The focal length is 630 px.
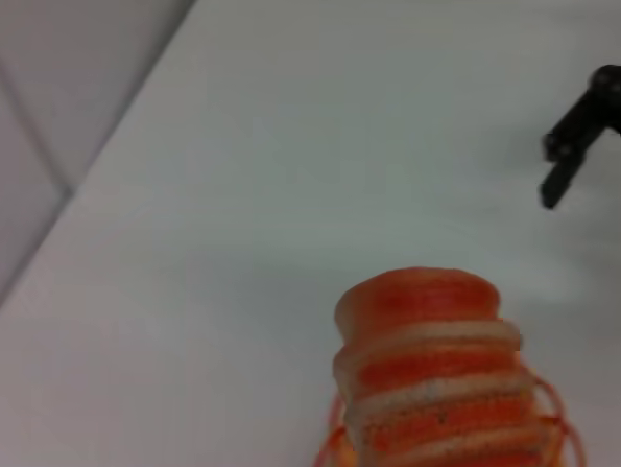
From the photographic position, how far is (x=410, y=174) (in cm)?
47.9

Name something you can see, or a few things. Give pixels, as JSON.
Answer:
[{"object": "bread", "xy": [434, 384]}]

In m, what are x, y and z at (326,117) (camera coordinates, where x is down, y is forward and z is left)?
(-0.097, 0.531, -0.013)

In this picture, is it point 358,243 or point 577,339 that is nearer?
point 577,339

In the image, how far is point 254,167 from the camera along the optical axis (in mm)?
505

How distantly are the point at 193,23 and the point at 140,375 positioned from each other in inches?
15.19

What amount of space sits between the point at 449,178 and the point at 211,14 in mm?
327

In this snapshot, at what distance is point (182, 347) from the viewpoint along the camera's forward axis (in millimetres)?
412

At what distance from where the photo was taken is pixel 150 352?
41.2 centimetres

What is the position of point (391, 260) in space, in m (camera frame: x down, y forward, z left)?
(0.019, 0.432, -0.055)

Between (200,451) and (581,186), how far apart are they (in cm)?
31.1

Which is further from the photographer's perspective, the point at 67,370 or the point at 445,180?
the point at 445,180

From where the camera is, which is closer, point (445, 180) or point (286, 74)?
point (445, 180)

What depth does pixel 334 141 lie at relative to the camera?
512 mm

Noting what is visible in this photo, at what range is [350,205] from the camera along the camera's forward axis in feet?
1.536

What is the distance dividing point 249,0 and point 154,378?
1.377ft

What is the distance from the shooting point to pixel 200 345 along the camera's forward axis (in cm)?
41.1

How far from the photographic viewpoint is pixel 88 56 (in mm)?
507
